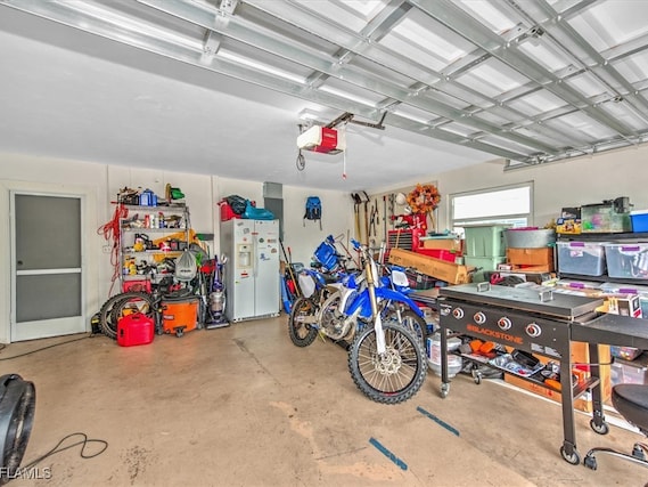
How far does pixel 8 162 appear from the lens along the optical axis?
4223 mm

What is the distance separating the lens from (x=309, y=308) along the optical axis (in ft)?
13.0

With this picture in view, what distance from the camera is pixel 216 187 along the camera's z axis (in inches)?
220

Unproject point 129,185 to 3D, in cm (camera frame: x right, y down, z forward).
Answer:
(-304, -91, 492)

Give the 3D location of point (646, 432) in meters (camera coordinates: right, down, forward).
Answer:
(1.49, 0.87, 1.34)

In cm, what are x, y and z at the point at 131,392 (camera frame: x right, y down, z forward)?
(-170, 133, 278)

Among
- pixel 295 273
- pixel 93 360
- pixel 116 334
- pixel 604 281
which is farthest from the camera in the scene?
pixel 295 273

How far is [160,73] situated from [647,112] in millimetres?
3688

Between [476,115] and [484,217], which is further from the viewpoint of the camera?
[484,217]

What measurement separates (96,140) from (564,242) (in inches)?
208

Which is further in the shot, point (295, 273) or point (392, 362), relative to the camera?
point (295, 273)

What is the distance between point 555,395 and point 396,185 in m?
4.34

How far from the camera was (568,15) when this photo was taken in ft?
4.44

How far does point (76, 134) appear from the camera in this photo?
336 centimetres

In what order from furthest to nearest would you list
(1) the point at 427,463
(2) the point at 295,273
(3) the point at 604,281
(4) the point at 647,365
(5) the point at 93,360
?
(2) the point at 295,273
(5) the point at 93,360
(3) the point at 604,281
(4) the point at 647,365
(1) the point at 427,463

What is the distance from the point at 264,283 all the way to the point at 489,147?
395 cm

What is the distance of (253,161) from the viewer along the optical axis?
4410mm

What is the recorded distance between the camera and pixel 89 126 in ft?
10.2

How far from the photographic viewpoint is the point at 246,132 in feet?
10.7

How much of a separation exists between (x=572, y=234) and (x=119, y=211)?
19.5 ft

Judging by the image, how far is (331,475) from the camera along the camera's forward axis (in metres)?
1.74

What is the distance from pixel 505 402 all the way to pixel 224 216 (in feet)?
15.6

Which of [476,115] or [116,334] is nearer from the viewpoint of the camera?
[476,115]
